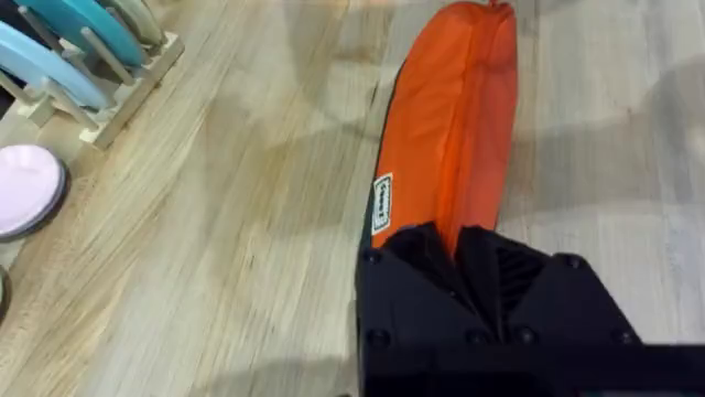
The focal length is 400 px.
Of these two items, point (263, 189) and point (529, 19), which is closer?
point (263, 189)

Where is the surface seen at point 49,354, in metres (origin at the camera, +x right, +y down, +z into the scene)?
(-0.198, 0.100, 0.264)

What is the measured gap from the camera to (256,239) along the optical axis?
0.293 m

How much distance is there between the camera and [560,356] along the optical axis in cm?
9.0

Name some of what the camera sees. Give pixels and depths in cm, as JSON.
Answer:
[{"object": "wooden rack", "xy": [89, 44], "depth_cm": 31.1}]

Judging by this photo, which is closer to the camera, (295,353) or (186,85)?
(295,353)

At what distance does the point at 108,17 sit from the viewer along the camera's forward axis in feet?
0.934

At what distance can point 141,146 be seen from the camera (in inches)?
13.12

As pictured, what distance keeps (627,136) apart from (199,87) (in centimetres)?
36.1

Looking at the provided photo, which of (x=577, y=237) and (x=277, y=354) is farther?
(x=577, y=237)

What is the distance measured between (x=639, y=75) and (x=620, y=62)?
0.019 meters

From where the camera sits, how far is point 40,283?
285 millimetres

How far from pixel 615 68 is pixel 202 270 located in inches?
15.01

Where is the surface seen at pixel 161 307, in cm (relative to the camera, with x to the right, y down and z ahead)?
(-12.9, 7.1, 27.4)

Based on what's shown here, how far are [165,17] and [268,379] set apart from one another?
35.6 cm

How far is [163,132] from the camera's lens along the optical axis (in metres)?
0.338

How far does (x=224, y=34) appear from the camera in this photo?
38.6 cm

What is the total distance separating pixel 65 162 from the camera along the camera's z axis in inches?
12.94
